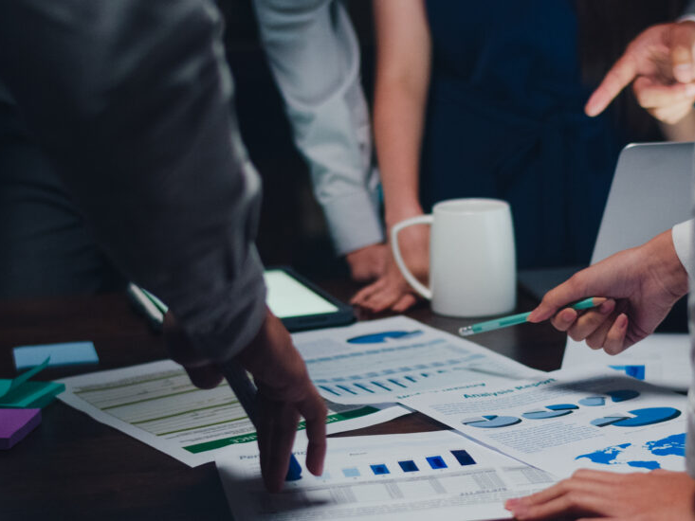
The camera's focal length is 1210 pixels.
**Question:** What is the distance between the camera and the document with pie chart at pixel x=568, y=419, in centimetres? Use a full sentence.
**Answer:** The document with pie chart at pixel x=568, y=419 is at a depth of 82.0 cm.

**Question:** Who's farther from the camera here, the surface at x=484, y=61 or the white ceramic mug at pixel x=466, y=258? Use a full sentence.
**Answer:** Given the surface at x=484, y=61 and the white ceramic mug at pixel x=466, y=258, the farther one from the lens is the surface at x=484, y=61.

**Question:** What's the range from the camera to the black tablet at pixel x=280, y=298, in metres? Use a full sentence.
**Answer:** Relative to the camera, the black tablet at pixel x=280, y=298 sits at a depth of 1.096 m.

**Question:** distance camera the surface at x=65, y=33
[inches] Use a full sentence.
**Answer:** The distance from the camera to the surface at x=65, y=33 is 24.6 in.

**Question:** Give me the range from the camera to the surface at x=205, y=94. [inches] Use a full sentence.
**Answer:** Looking through the camera, the surface at x=205, y=94 is about 25.8 in away.

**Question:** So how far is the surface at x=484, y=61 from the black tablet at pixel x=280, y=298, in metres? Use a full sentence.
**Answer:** The distance of the surface at x=484, y=61 from the black tablet at pixel x=280, y=298 is about 0.408 m.

